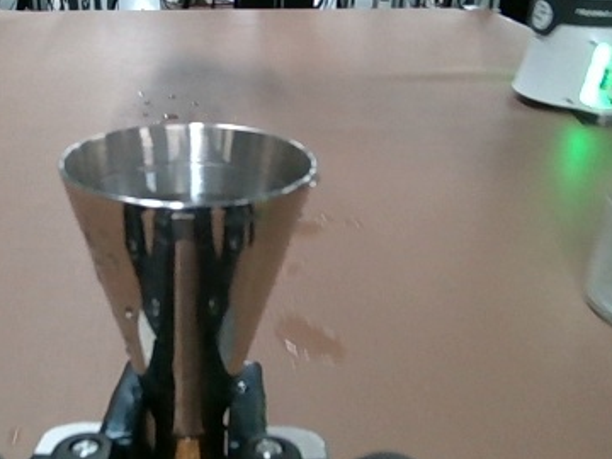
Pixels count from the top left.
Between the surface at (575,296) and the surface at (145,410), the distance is 45.3 centimetres.
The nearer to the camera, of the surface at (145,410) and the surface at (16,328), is the surface at (145,410).
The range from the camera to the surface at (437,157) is 75.4 centimetres.
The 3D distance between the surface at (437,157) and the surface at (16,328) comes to 48.9 centimetres.
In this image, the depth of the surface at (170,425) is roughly 12.9 centimetres.
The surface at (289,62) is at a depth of 107.9 centimetres.
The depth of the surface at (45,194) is 62.1 centimetres.
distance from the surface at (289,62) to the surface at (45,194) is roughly 56.7 centimetres
